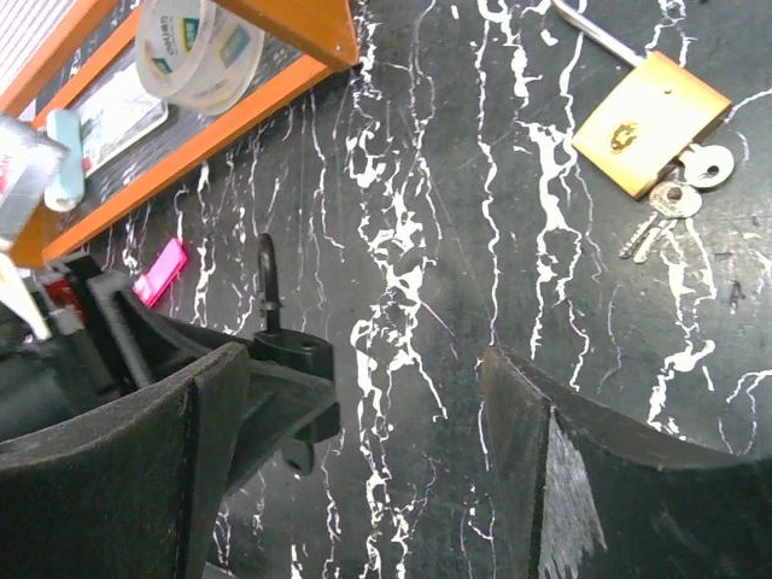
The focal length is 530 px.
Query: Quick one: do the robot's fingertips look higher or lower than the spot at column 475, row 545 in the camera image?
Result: In the camera image, the robot's fingertips appear higher than the spot at column 475, row 545.
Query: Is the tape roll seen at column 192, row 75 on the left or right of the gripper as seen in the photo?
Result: To grasp the tape roll seen at column 192, row 75, the jaws have to slide left.
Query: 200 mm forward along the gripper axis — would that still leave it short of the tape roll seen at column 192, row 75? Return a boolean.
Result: True
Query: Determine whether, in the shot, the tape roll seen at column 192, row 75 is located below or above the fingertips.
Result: The tape roll seen at column 192, row 75 appears above the fingertips in the shot.
